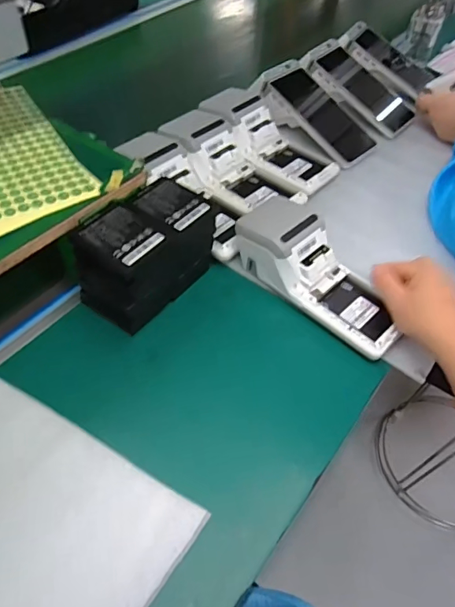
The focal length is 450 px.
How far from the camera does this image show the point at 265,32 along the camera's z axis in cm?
134.0

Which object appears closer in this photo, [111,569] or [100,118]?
[111,569]

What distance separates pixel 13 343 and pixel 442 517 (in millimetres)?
1050

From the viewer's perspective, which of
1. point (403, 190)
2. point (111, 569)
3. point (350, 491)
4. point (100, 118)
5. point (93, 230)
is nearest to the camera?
point (111, 569)

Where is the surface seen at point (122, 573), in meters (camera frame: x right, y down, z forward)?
(-0.078, 0.200, 0.311)

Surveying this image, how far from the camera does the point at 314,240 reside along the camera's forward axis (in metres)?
0.49

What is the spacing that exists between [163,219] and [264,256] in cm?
11.3

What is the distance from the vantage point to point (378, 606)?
942 millimetres

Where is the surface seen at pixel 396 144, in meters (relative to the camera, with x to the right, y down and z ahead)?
(0.252, -0.234, 0.700)

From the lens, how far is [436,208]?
23.66 inches

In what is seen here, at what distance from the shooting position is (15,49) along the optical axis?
42.4 cm

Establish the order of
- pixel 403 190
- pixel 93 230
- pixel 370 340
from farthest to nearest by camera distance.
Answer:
1. pixel 403 190
2. pixel 370 340
3. pixel 93 230

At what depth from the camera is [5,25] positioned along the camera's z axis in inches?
16.07

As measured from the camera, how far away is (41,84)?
0.75 m

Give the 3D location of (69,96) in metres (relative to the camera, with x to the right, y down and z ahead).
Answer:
(-0.264, -0.342, 0.773)

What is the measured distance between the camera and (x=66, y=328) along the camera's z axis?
458 millimetres

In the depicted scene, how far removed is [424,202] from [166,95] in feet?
1.79

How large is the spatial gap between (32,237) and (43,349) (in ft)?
0.39

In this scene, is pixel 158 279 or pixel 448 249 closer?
pixel 158 279

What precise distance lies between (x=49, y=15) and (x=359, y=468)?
3.817 ft

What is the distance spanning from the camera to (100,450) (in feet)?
1.20

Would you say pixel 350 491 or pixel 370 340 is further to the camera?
pixel 350 491

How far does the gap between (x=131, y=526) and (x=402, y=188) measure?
0.55m
